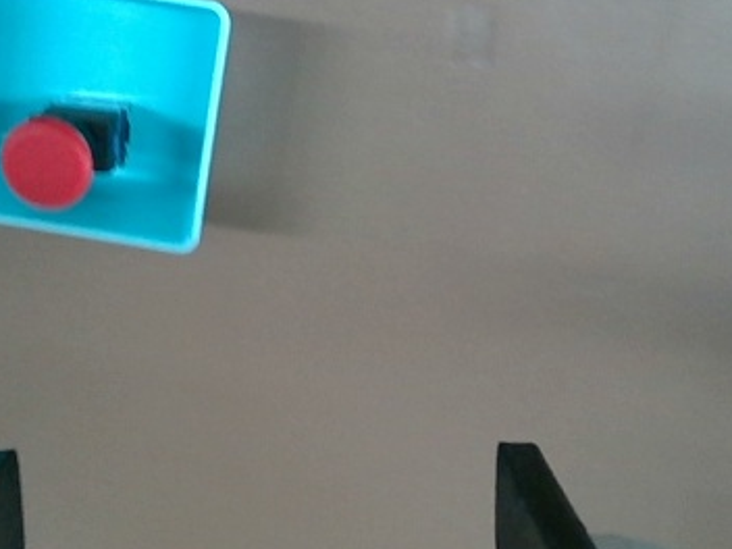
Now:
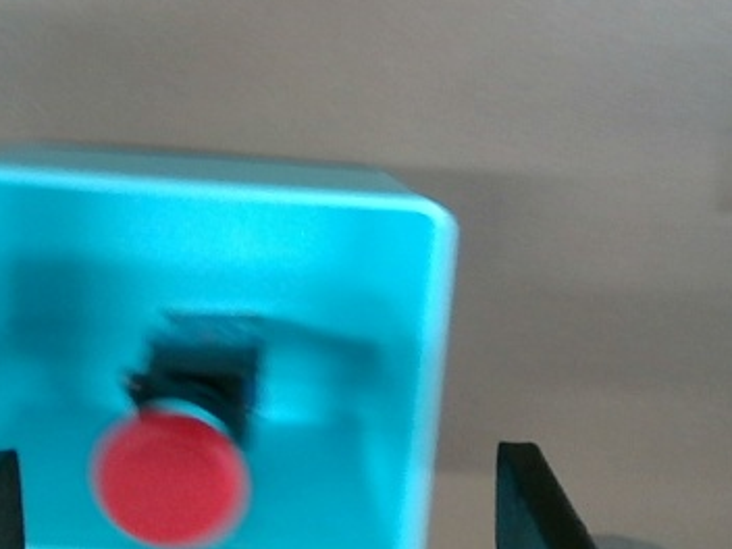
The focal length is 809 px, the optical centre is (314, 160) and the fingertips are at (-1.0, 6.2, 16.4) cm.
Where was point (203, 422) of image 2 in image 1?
[73, 131]
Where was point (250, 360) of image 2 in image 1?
[113, 118]
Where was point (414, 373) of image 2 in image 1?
[205, 124]
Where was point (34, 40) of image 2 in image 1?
out of view
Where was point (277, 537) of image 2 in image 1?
[115, 225]
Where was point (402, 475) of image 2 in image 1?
[196, 189]
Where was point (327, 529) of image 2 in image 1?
[148, 224]
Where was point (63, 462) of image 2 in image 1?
out of view
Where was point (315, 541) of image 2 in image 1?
[138, 228]
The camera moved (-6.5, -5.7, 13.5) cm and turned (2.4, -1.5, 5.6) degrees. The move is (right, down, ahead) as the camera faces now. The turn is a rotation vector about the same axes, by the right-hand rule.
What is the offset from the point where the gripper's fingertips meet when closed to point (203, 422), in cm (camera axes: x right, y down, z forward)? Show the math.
In image 1: (73, 131)
Lens distortion: small
Without the rotation = (73, 131) rotated by (-2.4, 1.5, -5.6) degrees = (96, 187)
Disparity in y = 187 - 422 = -235 px
Pixels from centre = 187 - 160 = 27 px
Depth = (focal length * move down - pixels from centre * move ahead) / disparity = (809 * (-5.7) - 27 * 13.5) / (-235) = (-4611.3 - 364.5) / (-235) = -4975.8 / (-235) = 21.2 cm
Right of the camera = (x - centre x) * depth / focal length = (203 - 314) * 21.2 / 809 = -2.9 cm
Down from the camera = (y - centre y) * depth / focal length = (422 - 160) * 21.2 / 809 = 6.9 cm
Offset = (right, down, depth) - fingertips = (-2.9, 6.9, 21.2) - (-1.0, 6.2, 16.4) = (-1.9, 0.7, 4.8) cm
Is that point where the fingertips would close? no
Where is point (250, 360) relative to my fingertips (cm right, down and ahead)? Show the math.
In image 1: (113, 118)
Lens distortion: small
Without the rotation = (113, 118) rotated by (-2.4, 1.5, -5.6) degrees = (134, 171)
Disparity in y = 171 - 360 = -189 px
Pixels from centre = 171 - 160 = 11 px
Depth = (focal length * move down - pixels from centre * move ahead) / disparity = (809 * (-5.7) - 11 * 13.5) / (-189) = (-4611.3 - 148.5) / (-189) = -4759.8 / (-189) = 25.2 cm
Right of the camera = (x - centre x) * depth / focal length = (250 - 314) * 25.2 / 809 = -2.0 cm
Down from the camera = (y - centre y) * depth / focal length = (360 - 160) * 25.2 / 809 = 6.2 cm
Offset = (right, down, depth) - fingertips = (-2.0, 6.2, 25.2) - (-1.0, 6.2, 16.4) = (-1.0, 0.0, 8.8) cm
Is that point where the fingertips would close? no
